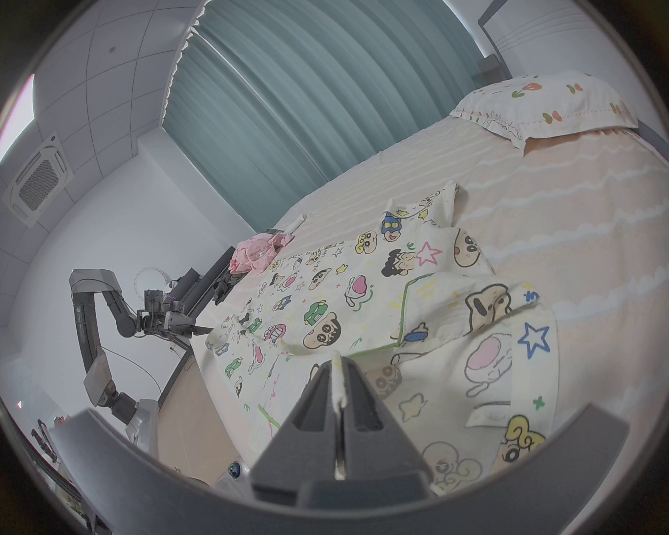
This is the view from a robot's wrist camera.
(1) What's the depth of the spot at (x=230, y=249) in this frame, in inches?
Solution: 97.3 in
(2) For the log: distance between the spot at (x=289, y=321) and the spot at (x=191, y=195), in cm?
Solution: 291.1 cm
